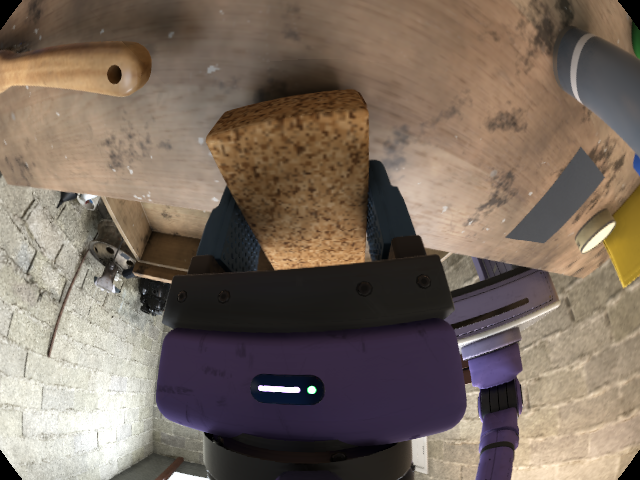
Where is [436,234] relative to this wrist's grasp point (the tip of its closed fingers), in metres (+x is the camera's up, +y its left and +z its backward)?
(-0.021, -0.119, -0.073)

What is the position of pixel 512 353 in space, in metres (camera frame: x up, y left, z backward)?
(-0.293, -0.498, -0.396)

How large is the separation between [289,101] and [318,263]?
0.321 feet

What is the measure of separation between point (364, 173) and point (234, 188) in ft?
0.183

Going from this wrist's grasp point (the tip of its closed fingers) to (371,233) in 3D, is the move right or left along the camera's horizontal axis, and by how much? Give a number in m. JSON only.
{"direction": "right", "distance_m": 0.031}

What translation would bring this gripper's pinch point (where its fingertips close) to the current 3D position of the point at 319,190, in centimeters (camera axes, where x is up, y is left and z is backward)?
(-0.5, -0.7, 3.1)

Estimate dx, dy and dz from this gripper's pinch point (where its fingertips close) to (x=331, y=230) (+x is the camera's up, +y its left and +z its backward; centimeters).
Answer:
(-2.1, -1.3, 0.8)

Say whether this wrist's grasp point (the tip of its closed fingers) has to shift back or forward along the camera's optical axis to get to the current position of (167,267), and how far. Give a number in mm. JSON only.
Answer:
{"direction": "forward", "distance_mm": 276}

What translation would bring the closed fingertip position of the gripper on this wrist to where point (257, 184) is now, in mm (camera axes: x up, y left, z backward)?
(-3, 19, 35)

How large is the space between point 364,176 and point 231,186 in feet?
0.187

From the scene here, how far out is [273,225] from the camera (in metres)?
0.115

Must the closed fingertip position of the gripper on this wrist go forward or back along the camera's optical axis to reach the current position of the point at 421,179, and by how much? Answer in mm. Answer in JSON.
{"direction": "forward", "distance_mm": 20}

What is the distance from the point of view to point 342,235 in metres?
0.124

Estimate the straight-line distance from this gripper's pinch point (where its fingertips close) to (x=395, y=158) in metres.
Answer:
0.061

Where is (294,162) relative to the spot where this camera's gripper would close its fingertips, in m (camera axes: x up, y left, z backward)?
(0.004, 0.003, 0.043)

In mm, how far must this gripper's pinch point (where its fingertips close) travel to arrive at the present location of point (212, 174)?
69

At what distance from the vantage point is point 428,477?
108.5 centimetres

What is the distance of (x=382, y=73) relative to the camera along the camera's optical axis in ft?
0.299

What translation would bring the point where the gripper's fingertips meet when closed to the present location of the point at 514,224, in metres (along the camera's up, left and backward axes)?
(-0.009, -0.221, -0.061)

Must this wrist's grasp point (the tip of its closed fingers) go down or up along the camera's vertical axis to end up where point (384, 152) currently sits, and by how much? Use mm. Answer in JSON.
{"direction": "up", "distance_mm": 28}
